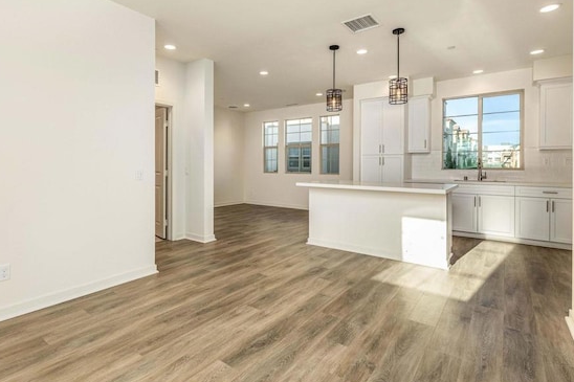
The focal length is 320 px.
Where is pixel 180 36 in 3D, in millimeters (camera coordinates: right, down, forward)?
(-1339, -1946, 3871)

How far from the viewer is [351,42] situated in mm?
4168

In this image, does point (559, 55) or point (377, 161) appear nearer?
point (559, 55)

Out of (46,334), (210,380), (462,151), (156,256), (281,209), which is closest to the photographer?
(210,380)

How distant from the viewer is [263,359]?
197 cm

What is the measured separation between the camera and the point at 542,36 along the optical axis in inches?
158

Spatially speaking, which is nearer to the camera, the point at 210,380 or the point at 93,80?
the point at 210,380

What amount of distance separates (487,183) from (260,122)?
615 centimetres

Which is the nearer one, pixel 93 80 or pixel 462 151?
pixel 93 80

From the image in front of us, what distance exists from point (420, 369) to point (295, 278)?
1.61 m

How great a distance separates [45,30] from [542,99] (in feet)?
21.3

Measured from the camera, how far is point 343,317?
253cm

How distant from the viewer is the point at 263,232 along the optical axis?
5.65m

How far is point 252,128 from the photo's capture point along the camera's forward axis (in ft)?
31.5

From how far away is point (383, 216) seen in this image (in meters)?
4.18

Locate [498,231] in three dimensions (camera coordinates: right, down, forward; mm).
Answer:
(3318, 640, 5162)

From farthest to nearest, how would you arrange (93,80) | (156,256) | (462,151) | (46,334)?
(462,151)
(156,256)
(93,80)
(46,334)

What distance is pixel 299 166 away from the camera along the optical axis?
8.91m

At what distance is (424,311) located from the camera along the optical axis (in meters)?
2.67

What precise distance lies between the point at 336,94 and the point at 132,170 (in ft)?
9.01

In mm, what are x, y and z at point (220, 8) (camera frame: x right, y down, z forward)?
(-696, -1897, 3222)

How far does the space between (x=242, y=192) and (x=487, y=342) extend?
8.19 meters

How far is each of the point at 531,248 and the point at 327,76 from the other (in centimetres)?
418
